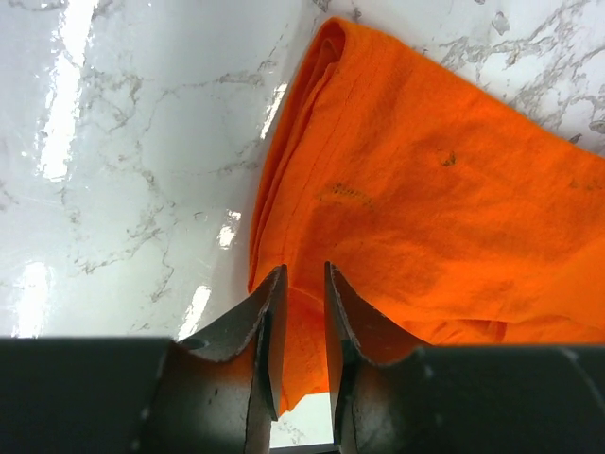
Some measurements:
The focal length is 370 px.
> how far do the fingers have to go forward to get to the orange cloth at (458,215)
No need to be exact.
33mm
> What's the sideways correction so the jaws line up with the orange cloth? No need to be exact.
right 72mm
